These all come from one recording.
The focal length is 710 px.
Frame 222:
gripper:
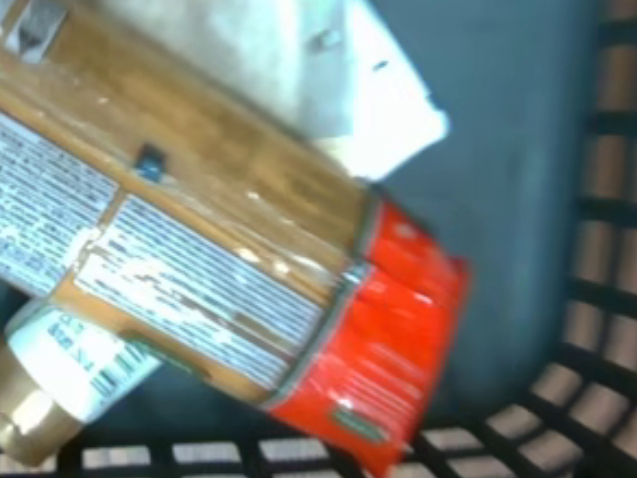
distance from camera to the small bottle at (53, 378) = 0.226 m.
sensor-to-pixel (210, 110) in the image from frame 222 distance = 0.208 m.
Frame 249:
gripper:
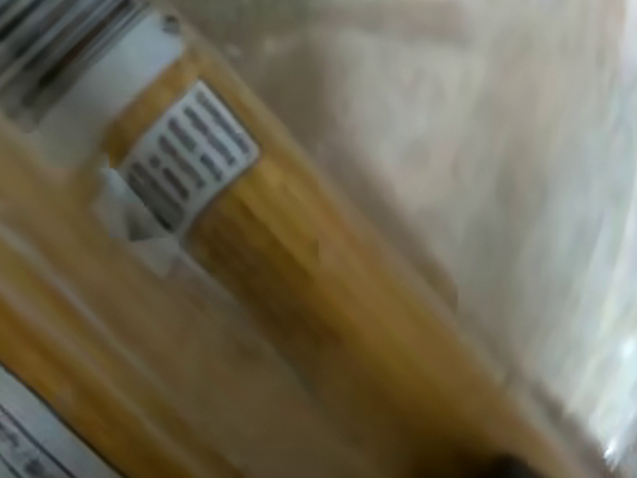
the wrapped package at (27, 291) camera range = 0.070 m.
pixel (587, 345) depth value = 0.131 m.
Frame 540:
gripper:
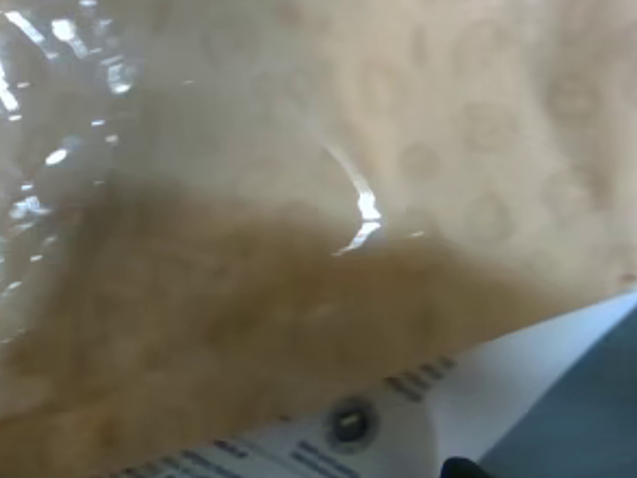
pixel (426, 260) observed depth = 0.099 m.
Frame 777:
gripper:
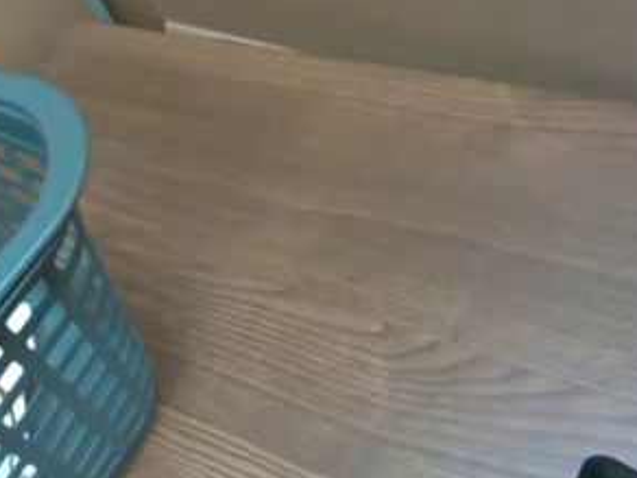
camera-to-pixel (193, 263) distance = 0.600 m.
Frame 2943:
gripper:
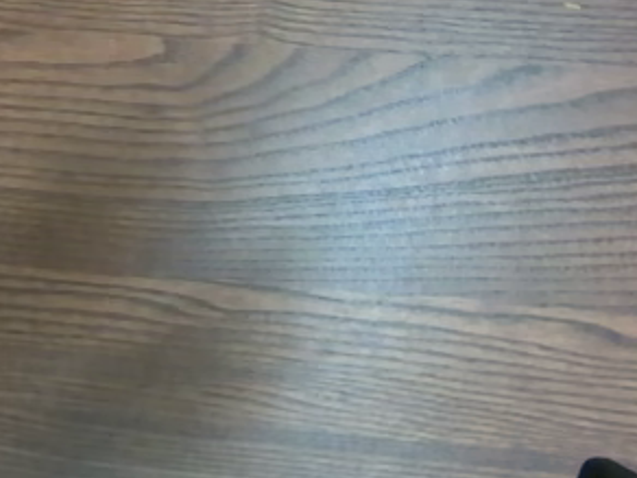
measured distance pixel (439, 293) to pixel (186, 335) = 0.128 m.
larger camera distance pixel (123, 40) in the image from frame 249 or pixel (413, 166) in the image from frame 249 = Pixel (413, 166) in the image from frame 249.
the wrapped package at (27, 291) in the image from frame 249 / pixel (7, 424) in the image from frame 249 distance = 0.014 m.
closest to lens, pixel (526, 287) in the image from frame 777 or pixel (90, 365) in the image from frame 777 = Pixel (90, 365) in the image from frame 777.
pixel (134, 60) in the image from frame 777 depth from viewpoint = 0.761 m.
